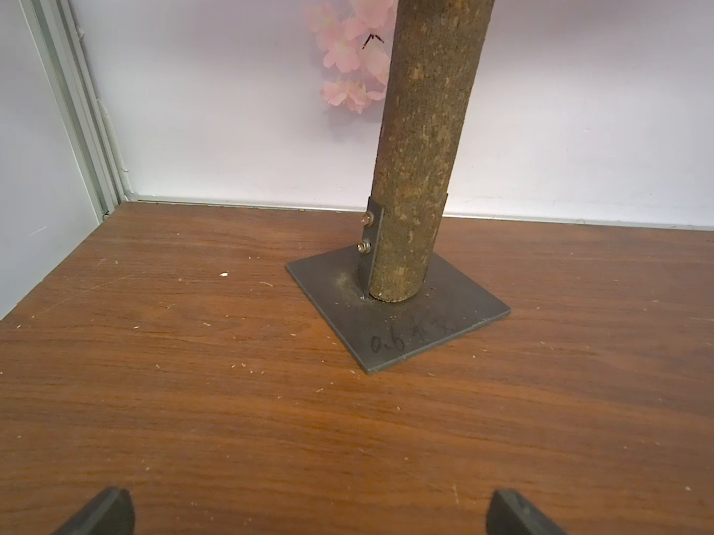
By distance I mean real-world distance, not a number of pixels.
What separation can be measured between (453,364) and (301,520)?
0.14 metres

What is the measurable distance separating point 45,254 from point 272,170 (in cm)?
26.9

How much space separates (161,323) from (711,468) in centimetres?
35.6

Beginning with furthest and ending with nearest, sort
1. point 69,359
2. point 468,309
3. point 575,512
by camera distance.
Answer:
point 468,309 → point 69,359 → point 575,512

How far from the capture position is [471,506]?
18.8 centimetres

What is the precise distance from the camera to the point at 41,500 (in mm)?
159

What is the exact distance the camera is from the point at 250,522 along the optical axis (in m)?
0.17

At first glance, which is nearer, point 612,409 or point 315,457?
point 315,457

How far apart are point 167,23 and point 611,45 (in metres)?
0.46

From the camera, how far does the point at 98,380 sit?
0.22 m

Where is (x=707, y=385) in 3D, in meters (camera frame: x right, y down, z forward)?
(0.235, 0.075, 0.278)

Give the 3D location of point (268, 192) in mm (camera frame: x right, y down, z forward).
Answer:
(-120, -92, 473)

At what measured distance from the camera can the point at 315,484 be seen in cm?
18.5

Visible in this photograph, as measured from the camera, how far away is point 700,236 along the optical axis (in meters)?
0.48

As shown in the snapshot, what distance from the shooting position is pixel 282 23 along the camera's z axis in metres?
0.38

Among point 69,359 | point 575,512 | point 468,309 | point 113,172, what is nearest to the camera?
point 575,512

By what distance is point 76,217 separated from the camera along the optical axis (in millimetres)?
384

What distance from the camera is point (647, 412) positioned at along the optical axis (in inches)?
9.90

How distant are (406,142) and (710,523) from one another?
0.24 meters

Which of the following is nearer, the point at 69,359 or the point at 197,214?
the point at 69,359

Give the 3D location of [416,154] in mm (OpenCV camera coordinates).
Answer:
(36, -68, 245)

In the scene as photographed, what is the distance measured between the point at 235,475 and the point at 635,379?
27.2 cm

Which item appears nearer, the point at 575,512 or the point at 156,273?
the point at 575,512
